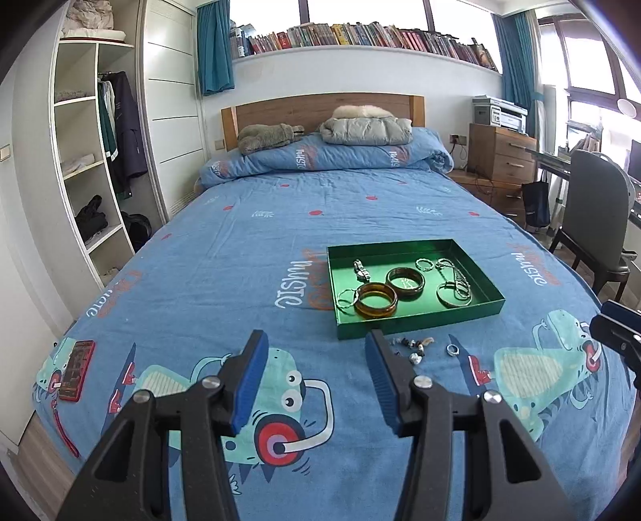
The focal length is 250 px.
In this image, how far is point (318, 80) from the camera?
1450mm

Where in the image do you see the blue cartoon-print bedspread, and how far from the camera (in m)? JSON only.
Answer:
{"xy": [240, 247], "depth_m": 0.616}

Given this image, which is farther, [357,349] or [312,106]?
[312,106]

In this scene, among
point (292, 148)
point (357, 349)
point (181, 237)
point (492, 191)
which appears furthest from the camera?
point (492, 191)

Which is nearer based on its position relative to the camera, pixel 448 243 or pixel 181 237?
pixel 448 243

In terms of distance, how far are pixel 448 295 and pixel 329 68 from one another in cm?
185.5

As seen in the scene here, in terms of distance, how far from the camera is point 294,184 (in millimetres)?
1123

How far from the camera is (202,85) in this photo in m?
1.388

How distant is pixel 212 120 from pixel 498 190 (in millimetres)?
2323

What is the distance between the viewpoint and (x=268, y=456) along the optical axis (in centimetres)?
21.9

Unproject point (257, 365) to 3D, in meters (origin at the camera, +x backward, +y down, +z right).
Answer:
(-0.096, 0.040, -0.025)

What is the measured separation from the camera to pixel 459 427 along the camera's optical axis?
0.062m

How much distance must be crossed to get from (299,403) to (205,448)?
0.261 m

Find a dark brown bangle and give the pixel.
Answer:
(405, 283)

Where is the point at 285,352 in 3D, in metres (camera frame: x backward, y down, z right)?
(-0.342, 0.120, -0.046)

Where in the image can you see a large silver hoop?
[454,286]

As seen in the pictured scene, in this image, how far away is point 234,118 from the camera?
1.574 m

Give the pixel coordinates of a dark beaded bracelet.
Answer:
(412,346)

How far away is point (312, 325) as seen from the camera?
1.246 ft

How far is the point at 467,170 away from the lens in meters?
1.641

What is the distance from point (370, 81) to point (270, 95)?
2.537 ft

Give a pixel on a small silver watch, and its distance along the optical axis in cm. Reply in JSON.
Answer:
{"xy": [361, 270], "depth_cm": 46.8}

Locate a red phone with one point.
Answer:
(76, 368)
